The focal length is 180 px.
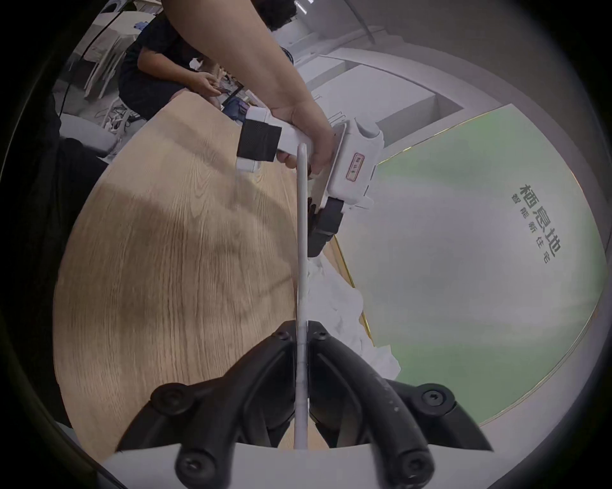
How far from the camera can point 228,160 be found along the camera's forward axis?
32.9 cm

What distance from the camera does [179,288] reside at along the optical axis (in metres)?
0.15

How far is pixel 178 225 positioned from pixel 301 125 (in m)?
0.20

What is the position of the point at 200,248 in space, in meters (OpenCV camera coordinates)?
(-0.128, 0.005, 0.196)

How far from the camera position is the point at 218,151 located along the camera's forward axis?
312mm

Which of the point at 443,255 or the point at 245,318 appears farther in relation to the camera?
the point at 443,255

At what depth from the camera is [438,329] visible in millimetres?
431

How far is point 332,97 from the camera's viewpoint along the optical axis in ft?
6.70

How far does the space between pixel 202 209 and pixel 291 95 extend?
193 millimetres

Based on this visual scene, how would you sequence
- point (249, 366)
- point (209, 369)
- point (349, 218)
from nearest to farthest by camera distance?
point (249, 366)
point (209, 369)
point (349, 218)

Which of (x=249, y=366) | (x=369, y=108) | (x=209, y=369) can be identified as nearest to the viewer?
(x=249, y=366)

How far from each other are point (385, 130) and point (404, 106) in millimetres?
373

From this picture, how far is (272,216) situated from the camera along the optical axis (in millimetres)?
379

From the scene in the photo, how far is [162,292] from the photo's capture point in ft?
0.44

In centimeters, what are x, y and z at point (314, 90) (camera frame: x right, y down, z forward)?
(14.3, -272.6, 243.4)

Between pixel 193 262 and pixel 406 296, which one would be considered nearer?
pixel 193 262

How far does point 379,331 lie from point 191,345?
56.9 cm

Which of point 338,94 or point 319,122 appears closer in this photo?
point 319,122

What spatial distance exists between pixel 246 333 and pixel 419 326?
1.757ft

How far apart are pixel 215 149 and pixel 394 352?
0.74 meters

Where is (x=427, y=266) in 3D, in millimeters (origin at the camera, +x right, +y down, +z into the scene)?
(402, 71, 511)

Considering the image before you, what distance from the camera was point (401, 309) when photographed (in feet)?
1.70

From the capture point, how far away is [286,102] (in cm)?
18.5
